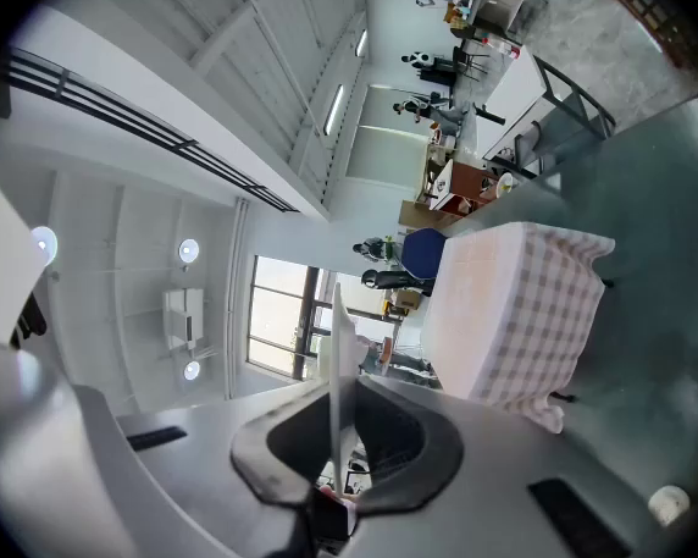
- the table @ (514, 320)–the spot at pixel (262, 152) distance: 231 cm
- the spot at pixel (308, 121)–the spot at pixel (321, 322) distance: 444 cm
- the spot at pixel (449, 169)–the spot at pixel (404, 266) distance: 121 cm
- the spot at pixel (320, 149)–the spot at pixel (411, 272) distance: 338 cm
